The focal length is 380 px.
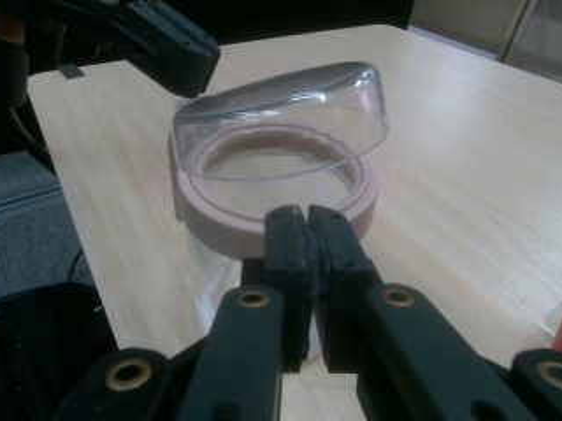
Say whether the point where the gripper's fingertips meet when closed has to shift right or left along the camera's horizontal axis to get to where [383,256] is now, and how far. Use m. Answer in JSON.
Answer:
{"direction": "right", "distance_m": 0.062}

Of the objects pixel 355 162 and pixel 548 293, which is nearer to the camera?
pixel 355 162

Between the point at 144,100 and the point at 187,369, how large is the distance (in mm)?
391

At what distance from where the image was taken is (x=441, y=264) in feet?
0.81

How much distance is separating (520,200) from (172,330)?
27.6cm

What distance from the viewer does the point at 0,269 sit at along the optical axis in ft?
3.29

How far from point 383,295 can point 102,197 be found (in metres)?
0.25

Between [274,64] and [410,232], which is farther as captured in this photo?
[274,64]

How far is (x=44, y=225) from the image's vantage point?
1136 mm

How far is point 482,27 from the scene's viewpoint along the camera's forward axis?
1836 mm

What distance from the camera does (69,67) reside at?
0.46 meters

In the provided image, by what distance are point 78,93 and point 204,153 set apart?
33.2 centimetres

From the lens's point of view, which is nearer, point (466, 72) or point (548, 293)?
point (548, 293)

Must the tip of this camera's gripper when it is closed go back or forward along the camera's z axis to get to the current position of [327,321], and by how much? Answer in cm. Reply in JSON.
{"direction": "back", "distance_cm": 3.3}

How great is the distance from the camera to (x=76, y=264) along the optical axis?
1.03m

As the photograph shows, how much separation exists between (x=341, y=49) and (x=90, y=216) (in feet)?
1.47

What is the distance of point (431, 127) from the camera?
15.45 inches

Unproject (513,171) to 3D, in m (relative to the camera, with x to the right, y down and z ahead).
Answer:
(0.202, -0.034, 0.337)

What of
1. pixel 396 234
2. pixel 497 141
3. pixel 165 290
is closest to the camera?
pixel 165 290

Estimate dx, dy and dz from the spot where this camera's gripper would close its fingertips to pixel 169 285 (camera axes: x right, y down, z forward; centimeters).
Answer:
(-7.0, 3.7, 10.8)

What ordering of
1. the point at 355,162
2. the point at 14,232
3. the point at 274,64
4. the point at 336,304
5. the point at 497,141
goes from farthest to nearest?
the point at 14,232 → the point at 274,64 → the point at 497,141 → the point at 355,162 → the point at 336,304

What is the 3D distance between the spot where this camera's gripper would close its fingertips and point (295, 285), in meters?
0.04

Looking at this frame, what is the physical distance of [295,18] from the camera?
115.5 cm

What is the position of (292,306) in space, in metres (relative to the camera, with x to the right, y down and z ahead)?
(0.002, 0.020, 0.078)

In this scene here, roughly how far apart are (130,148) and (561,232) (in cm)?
34.2

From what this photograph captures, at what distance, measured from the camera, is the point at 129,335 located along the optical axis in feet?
0.63

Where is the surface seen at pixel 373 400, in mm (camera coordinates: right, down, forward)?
(17, 35, 70)
